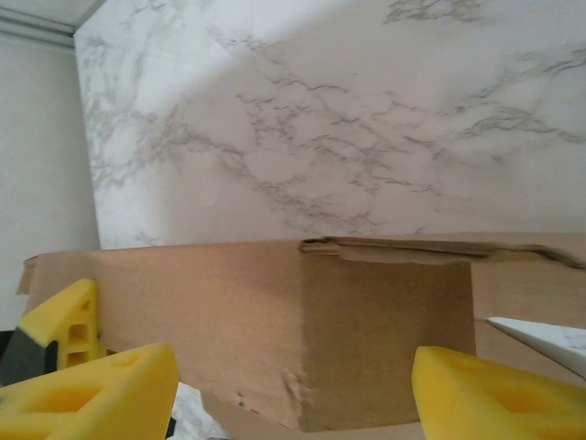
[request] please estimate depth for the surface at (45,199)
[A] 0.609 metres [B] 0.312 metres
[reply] [A] 0.609 metres
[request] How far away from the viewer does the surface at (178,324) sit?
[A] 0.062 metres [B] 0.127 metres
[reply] [B] 0.127 metres
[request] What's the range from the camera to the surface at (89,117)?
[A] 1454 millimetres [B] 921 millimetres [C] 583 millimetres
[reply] [C] 583 millimetres
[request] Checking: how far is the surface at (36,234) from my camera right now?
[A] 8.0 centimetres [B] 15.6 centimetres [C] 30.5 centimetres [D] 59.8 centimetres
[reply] [D] 59.8 centimetres
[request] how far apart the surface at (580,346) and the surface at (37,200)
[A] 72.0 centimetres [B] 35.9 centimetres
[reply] [A] 72.0 centimetres
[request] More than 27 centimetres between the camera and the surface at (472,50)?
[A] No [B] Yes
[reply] [A] No
